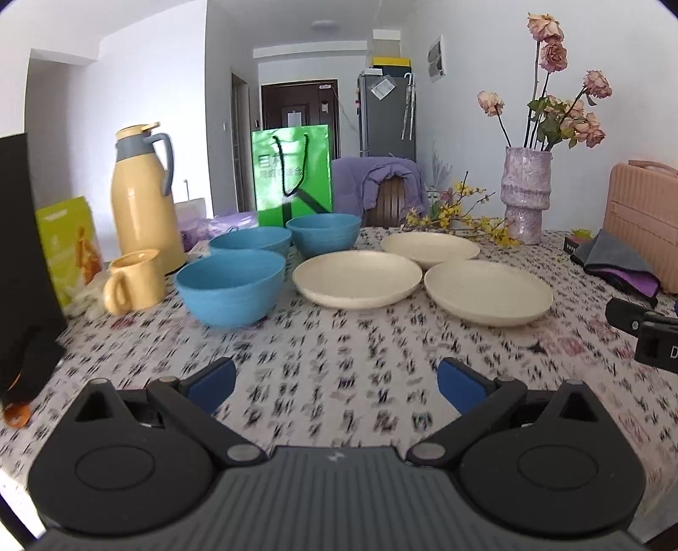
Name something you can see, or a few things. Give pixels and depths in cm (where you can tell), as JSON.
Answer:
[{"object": "black bag", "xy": [25, 254]}, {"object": "yellow mug", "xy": [135, 280], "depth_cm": 42.6}, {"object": "green bag", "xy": [293, 173], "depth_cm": 66.5}]

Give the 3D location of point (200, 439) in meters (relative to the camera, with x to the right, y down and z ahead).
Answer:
(-0.031, 0.036, 0.061)

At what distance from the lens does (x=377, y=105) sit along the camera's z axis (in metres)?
2.848

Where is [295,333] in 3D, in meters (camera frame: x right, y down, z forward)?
(-0.051, 0.062, 0.379)

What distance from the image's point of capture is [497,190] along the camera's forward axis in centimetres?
147.5

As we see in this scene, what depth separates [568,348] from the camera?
30.6 cm

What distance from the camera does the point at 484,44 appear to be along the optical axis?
1225 mm

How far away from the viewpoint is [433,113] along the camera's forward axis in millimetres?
2332

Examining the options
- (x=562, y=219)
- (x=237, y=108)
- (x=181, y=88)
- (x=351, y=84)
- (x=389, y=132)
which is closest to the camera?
(x=562, y=219)

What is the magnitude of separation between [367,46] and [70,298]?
190.66 inches

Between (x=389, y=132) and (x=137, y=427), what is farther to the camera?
(x=389, y=132)

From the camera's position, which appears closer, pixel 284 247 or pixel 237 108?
pixel 284 247

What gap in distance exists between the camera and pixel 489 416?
0.071 m

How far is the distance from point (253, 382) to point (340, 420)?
10.0 cm

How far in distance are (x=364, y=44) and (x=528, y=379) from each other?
492.9 cm

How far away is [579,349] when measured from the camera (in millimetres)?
300

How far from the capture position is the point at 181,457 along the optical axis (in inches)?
2.05

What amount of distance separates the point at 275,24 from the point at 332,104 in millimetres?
1699
